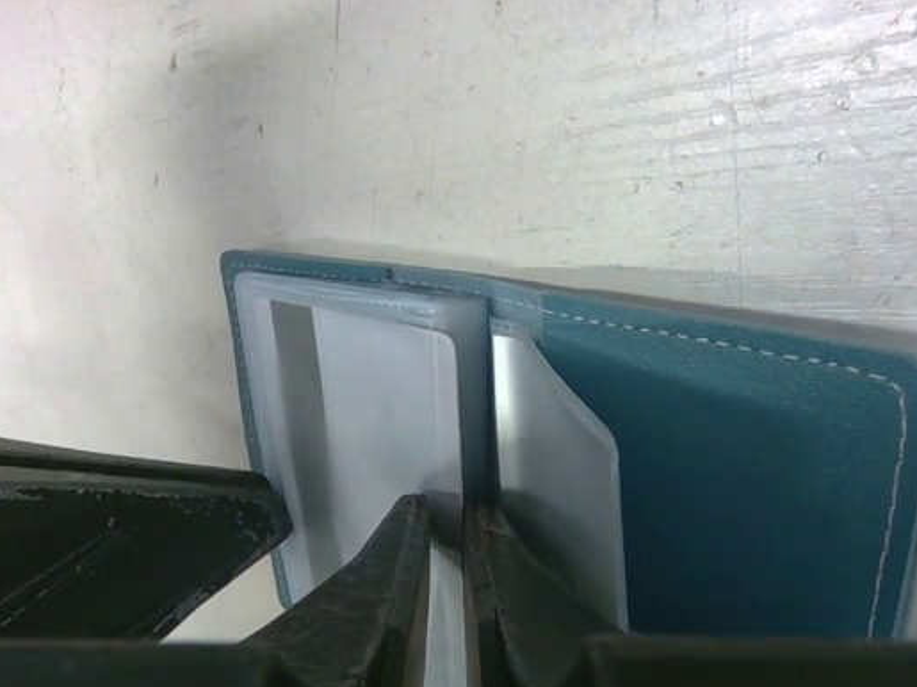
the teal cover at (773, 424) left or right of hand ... Right
